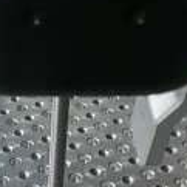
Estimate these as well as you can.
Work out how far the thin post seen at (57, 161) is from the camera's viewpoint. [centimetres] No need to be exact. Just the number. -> 23
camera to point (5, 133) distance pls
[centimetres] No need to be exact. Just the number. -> 32
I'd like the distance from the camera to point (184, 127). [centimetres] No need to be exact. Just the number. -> 34
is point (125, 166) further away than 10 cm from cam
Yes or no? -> Yes.
